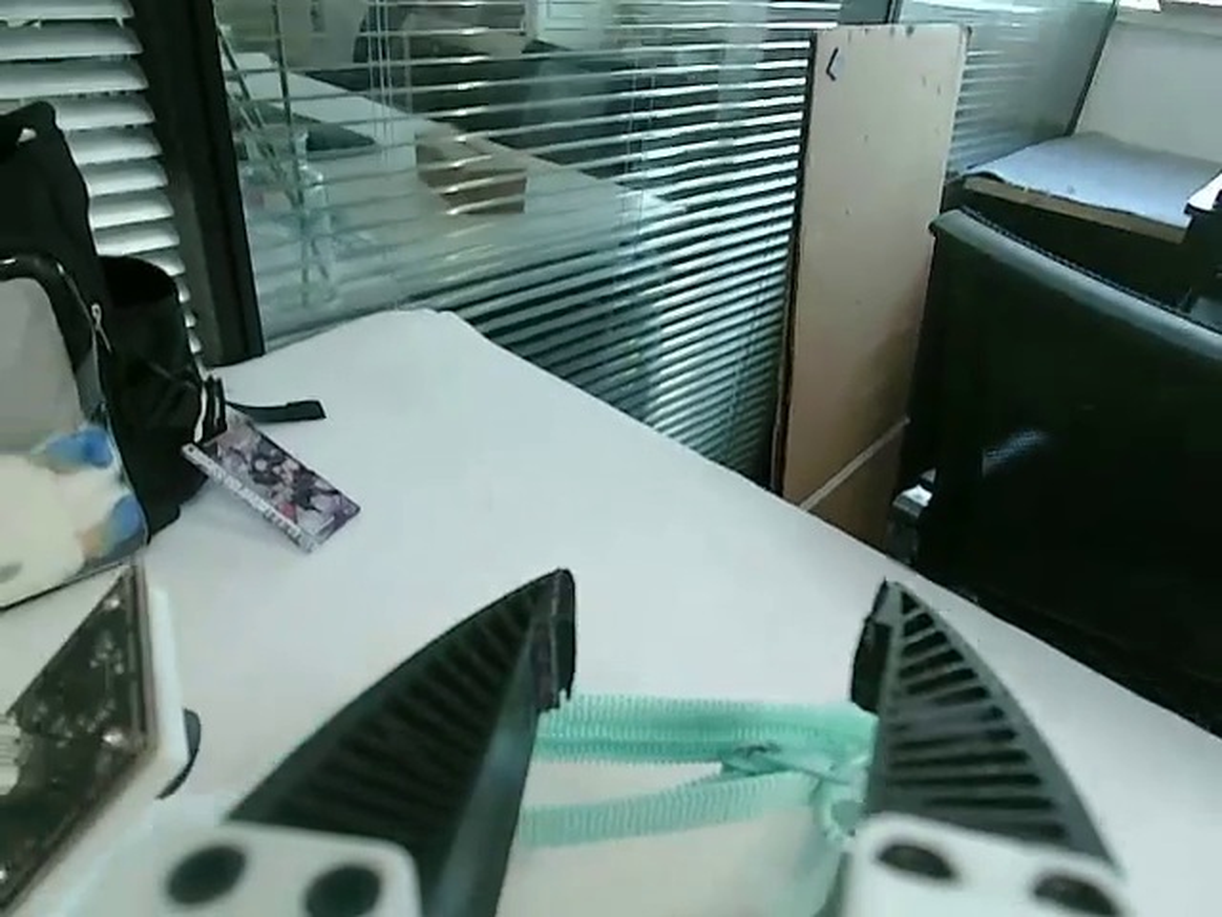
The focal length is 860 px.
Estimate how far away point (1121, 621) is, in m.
0.626
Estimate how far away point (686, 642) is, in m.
0.475
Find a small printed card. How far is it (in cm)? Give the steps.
Position in the image: (287, 491)
Endpoints: (216, 438), (334, 531)
Span in the image = √((334 - 216)² + (531 - 438)²) = 150 px
Physical span ≈ 9.1 cm
Distance from the camera = focal length × physical span / span in the image = 860 × 9.1 / 150 = 52.2 cm
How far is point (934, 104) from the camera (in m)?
1.191
